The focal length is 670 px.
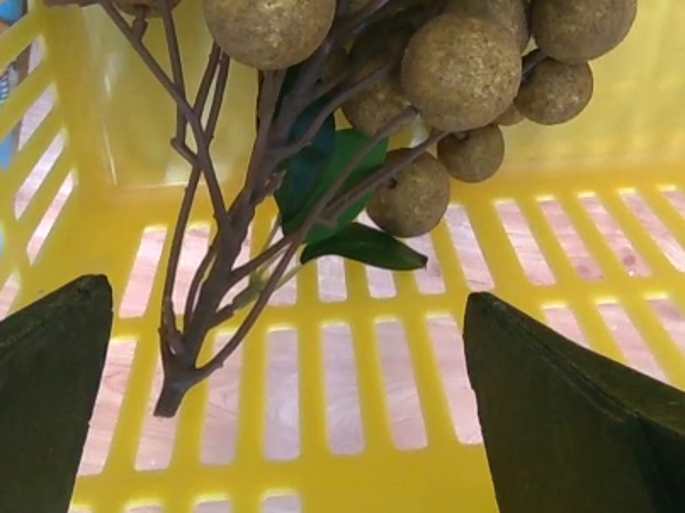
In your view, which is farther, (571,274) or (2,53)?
(571,274)

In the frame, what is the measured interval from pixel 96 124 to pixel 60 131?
0.018 meters

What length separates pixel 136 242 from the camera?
209 millimetres

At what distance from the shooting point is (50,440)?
0.110m

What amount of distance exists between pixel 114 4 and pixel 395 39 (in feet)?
0.231

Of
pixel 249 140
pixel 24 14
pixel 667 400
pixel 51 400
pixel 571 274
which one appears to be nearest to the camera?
pixel 667 400

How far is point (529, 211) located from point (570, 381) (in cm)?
13.6

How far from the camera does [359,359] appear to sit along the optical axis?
179 millimetres

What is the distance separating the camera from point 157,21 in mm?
184

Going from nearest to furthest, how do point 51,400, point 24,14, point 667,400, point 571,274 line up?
point 667,400 < point 51,400 < point 24,14 < point 571,274

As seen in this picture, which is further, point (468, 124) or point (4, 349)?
point (468, 124)

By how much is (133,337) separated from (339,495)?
7.3 centimetres

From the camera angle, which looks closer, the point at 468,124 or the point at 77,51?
the point at 468,124

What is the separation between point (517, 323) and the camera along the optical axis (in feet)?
0.388

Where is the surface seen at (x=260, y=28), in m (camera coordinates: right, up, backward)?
(-0.016, 0.045, -0.127)

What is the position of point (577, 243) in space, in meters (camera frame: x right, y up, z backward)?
(0.072, 0.004, -0.212)

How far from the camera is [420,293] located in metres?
0.197

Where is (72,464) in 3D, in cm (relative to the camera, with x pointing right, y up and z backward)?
(-5.1, -3.9, -12.3)

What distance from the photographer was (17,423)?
0.097 m

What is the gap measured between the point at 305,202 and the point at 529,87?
68 millimetres

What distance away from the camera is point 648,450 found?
0.075m

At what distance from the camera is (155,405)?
16.3 centimetres

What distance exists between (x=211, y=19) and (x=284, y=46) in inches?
0.63
